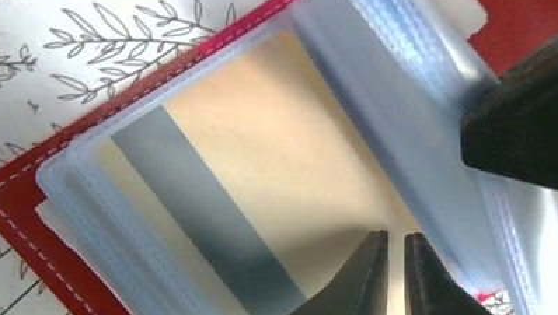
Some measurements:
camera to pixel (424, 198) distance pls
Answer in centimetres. Depth: 13.4 cm.
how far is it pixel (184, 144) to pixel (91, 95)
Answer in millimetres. I'd say 27 mm.
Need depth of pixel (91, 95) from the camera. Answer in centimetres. Somewhere near 15.0 cm.
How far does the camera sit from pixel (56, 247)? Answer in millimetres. 143 mm from the camera.
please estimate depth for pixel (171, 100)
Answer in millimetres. It's about 139 mm away.
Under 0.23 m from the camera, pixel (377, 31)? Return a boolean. true
